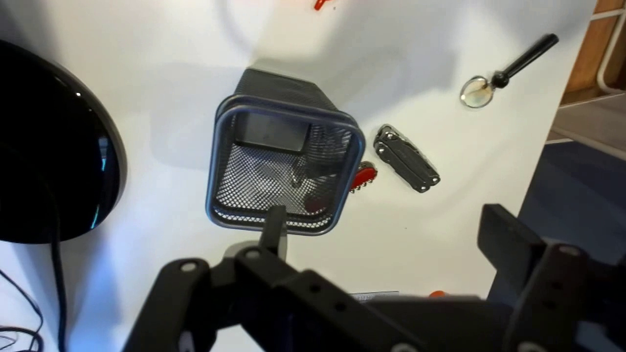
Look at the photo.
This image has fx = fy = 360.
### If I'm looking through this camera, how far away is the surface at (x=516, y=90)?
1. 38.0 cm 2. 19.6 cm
1

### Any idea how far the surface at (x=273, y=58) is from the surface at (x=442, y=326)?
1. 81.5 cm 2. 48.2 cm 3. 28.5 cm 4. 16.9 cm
3

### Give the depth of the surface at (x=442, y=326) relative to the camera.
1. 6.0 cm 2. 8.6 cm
2

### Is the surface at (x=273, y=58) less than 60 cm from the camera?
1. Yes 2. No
1

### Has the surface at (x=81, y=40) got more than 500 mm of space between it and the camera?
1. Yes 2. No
2

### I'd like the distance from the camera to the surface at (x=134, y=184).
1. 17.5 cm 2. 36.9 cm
2

